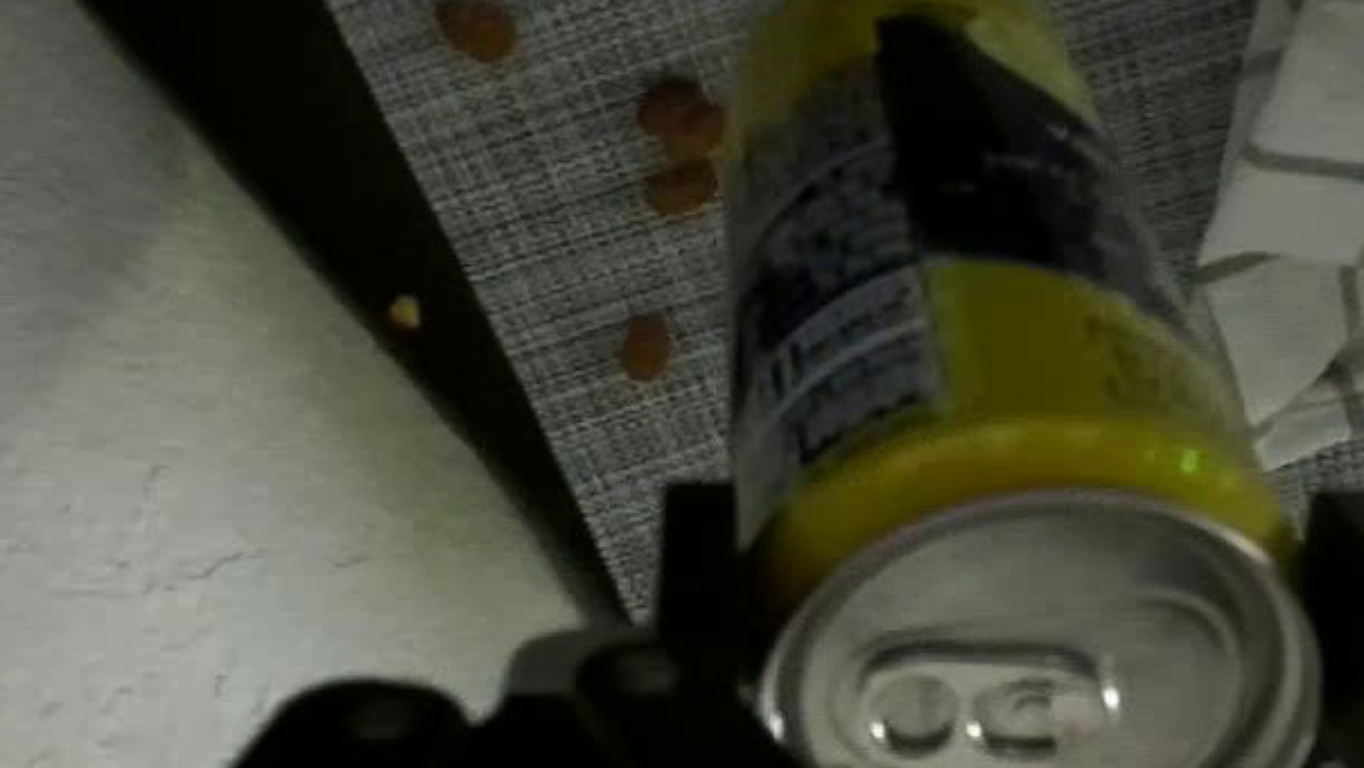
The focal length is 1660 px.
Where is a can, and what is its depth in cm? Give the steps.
Position in the image: (1042, 353)
Endpoints: (730, 475), (1229, 379)
Size in the image = sqrt((1229 - 730)^2 + (475 - 379)^2) = 508 px
Real size: about 4.9 cm
Distance = focal length * real size / size in the image = 1660 * 4.9 / 508 = 16.0 cm
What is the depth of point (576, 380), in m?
0.426
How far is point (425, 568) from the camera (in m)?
0.409
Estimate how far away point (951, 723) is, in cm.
15.4
